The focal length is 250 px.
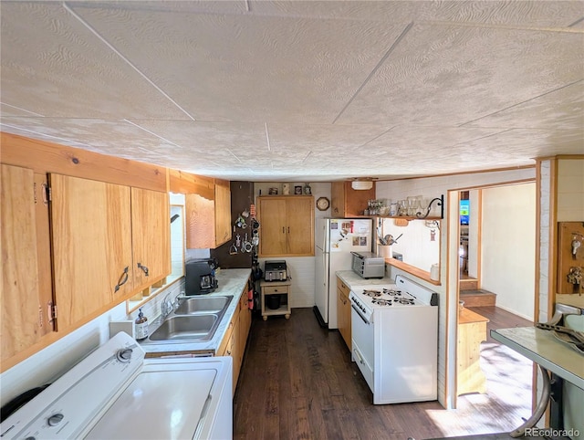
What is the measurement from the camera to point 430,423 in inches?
89.7

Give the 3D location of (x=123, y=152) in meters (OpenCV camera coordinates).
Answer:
(-0.86, -0.34, 1.30)

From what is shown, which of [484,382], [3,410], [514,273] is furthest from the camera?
[514,273]

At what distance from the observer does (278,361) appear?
316 centimetres

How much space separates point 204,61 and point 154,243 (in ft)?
4.74

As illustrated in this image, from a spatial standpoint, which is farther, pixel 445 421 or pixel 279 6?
pixel 445 421

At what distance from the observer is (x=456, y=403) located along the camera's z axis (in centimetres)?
244

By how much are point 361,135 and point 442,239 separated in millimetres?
1997

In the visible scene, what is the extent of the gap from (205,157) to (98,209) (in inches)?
25.4

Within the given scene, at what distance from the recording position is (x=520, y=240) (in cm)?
435

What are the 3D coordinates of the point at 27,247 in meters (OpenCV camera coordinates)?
(-0.87, 0.09, 0.83)

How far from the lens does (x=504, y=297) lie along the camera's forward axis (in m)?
4.70

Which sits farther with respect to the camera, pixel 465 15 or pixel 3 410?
pixel 3 410

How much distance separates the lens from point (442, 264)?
2.53m

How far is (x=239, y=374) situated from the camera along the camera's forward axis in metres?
2.88

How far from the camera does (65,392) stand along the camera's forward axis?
1.15 m

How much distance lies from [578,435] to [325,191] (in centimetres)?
385

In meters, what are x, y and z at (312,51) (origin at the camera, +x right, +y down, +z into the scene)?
(0.04, -0.30, 0.46)

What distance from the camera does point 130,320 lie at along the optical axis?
1767 millimetres

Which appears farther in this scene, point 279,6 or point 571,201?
point 571,201

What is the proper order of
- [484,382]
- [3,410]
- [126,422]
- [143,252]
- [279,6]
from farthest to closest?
1. [484,382]
2. [143,252]
3. [126,422]
4. [3,410]
5. [279,6]

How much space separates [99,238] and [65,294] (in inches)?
10.7

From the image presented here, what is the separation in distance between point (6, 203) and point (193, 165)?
4.05ft
